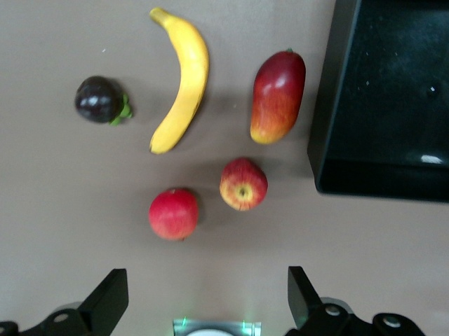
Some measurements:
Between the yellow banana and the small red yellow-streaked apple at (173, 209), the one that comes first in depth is the yellow banana.
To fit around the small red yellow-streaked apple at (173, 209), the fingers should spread 3 in.
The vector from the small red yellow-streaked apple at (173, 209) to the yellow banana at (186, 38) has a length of 9 in.
